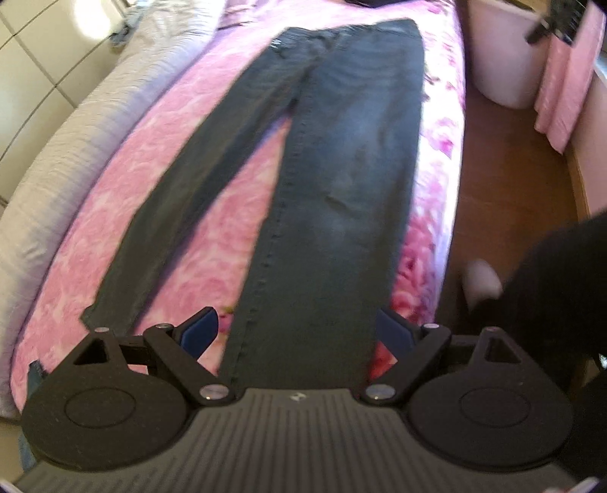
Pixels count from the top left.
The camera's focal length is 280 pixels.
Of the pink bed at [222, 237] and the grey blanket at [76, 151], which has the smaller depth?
pink bed
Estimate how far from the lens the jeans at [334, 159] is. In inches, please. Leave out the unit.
15.3
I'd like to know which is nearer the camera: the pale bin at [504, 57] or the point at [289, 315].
point at [289, 315]
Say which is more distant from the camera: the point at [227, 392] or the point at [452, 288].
point at [452, 288]
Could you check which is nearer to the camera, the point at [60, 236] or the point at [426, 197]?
point at [426, 197]
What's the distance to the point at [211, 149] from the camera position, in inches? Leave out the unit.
19.8
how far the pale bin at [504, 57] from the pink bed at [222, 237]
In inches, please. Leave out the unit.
53.6
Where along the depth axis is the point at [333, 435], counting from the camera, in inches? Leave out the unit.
1.9
